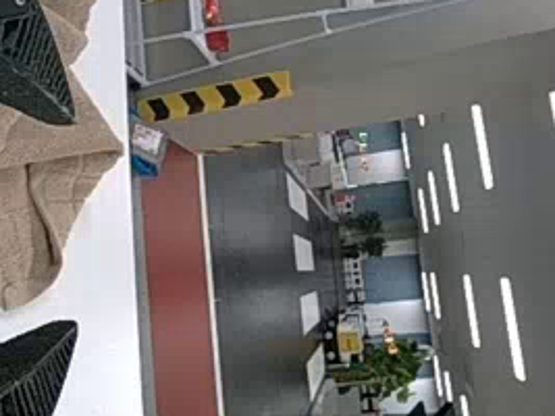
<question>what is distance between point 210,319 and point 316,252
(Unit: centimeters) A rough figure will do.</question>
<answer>Approximately 603 centimeters</answer>
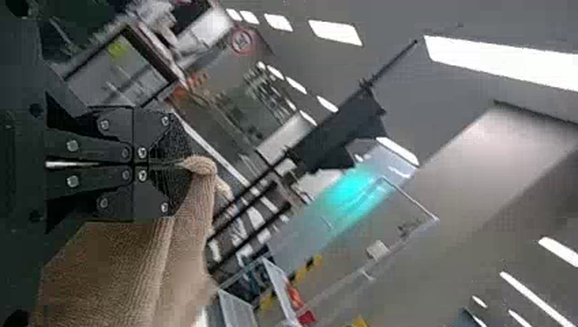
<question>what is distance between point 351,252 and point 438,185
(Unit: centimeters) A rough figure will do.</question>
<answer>Approximately 82 centimeters</answer>
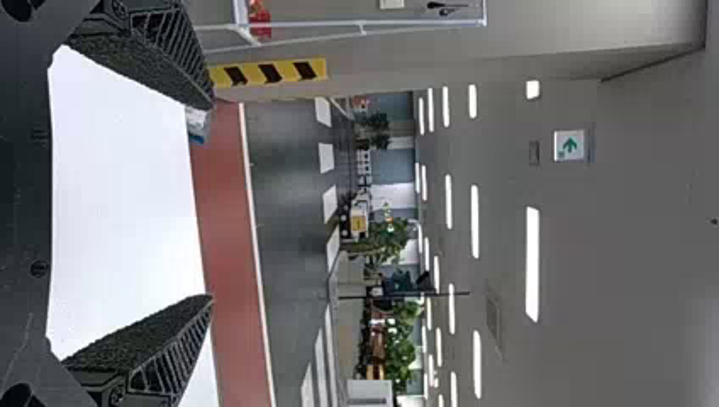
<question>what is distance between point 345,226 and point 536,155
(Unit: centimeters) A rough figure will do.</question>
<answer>Approximately 591 centimeters</answer>
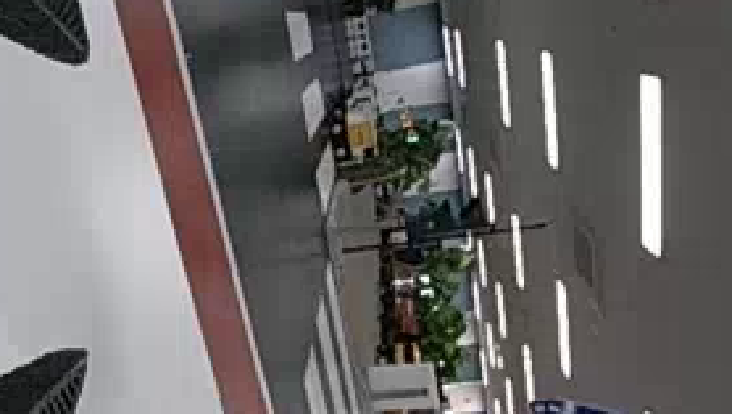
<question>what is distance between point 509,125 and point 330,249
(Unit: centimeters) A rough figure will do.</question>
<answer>Approximately 356 centimeters</answer>
